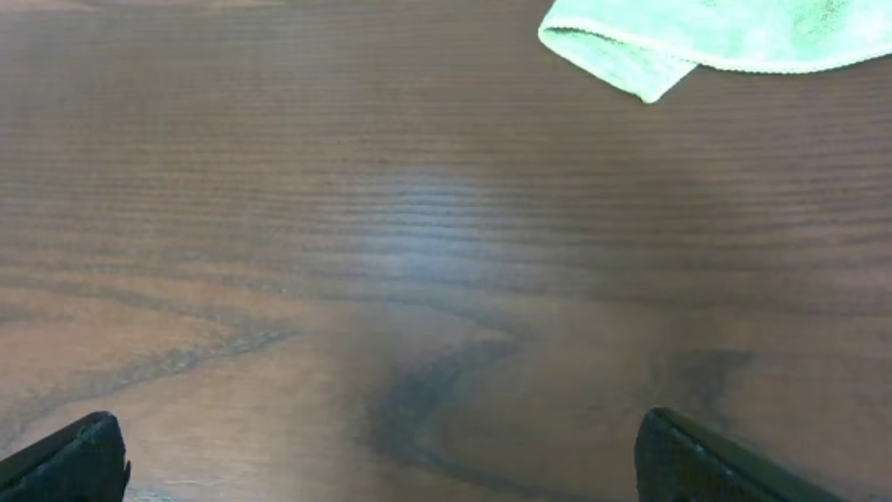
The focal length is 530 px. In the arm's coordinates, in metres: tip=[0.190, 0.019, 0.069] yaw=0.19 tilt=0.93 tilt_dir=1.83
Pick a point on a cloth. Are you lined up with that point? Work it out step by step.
Cloth: pixel (643, 23)
Going straight down, the gripper lands at: (394, 493)
Error right in the image: about 0.117 m
Error up in the image: about 0.196 m
Image right, in the arm's axes = (cos(yaw), sin(yaw)) = (cos(0.19), sin(0.19)) = (0.982, 0.189)
Image up, in the arm's axes = (-sin(yaw), cos(yaw)) = (-0.189, 0.982)
Move = error right * image right + error up * image up = 0.117 * (0.982, 0.189) + 0.196 * (-0.189, 0.982) = (0.078, 0.215) m
Goal = tip + move = (0.190, 0.019) + (0.078, 0.215) = (0.268, 0.234) m
Distance to move = sqrt(0.078^2 + 0.215^2) = 0.229 m
Lined up (within 0.02 m)? 0.229 >= 0.02, so no
